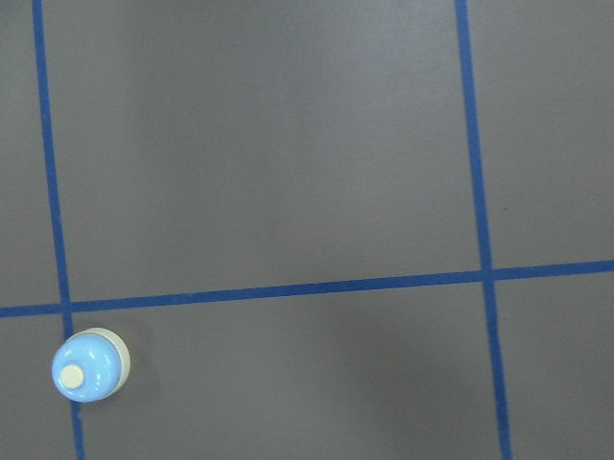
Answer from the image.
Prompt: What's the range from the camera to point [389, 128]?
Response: The depth is 15.8 inches.

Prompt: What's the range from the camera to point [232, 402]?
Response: The depth is 16.3 inches.

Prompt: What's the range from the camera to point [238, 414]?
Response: The depth is 16.3 inches.

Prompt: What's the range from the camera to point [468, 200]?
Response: The depth is 15.6 inches.

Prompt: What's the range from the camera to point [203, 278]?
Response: The depth is 16.4 inches.

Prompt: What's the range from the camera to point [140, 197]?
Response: The depth is 16.6 inches.

